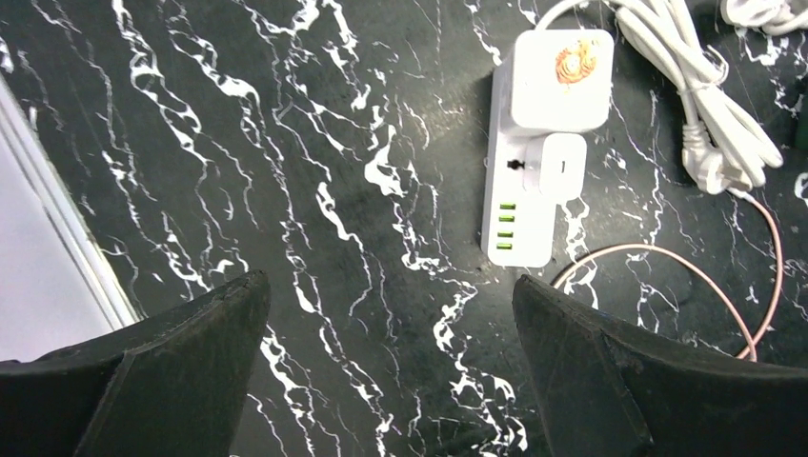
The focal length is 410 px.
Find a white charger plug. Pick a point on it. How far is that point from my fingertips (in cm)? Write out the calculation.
Where the fingertips would meet: pixel (389, 281), depth ≈ 14.9 cm
White charger plug: pixel (551, 94), depth ≈ 24.2 cm
Forward = object depth - fingertip depth = 24.2 - 14.9 = 9.3 cm
Right of the fingertips ≈ 9.4 cm
Down from the fingertips ≈ -9.9 cm
Straight-line distance = √(forward² + right² + down²) = √(9.3² + 9.4² + (-9.9)²) = 16.5 cm
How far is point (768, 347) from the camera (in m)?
0.355
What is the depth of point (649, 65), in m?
0.321
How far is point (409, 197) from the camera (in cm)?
34.6
